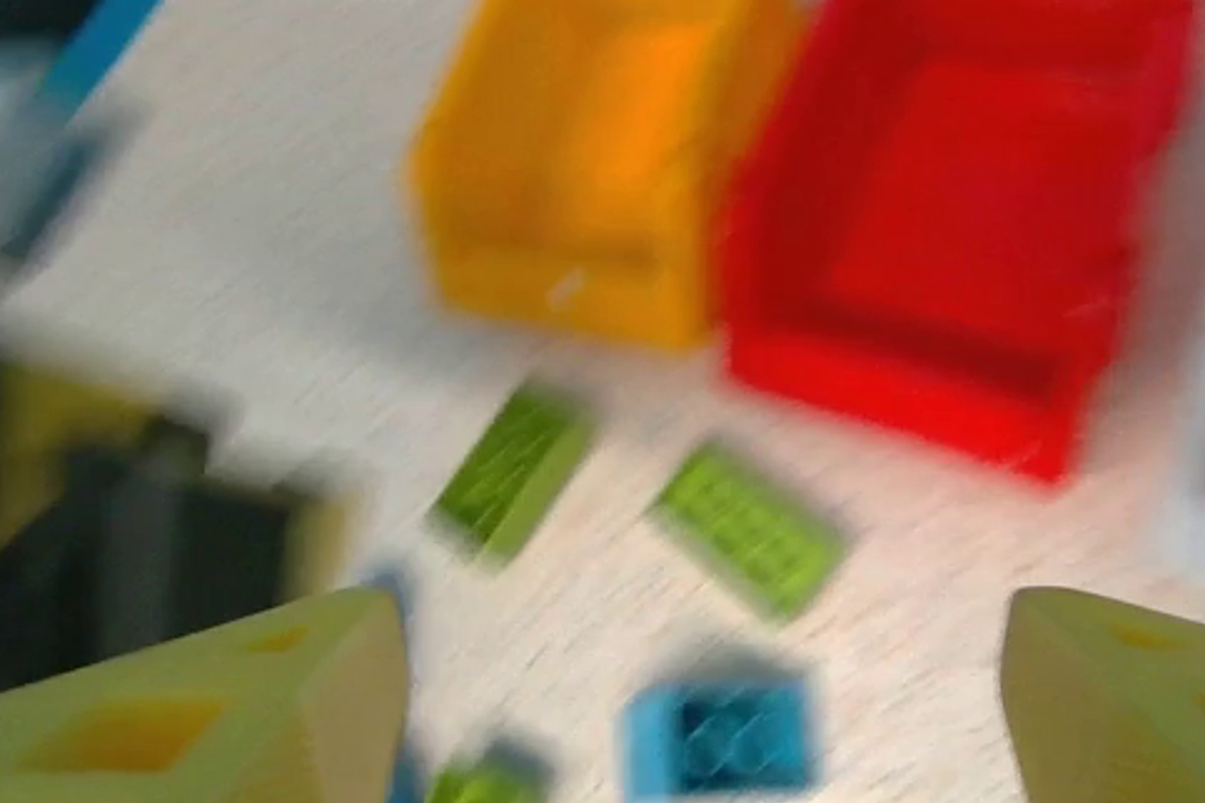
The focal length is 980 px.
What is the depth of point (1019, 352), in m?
0.340
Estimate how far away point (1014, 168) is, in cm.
37.2
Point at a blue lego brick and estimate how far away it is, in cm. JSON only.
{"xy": [697, 739], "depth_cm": 29.6}
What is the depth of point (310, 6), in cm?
57.6
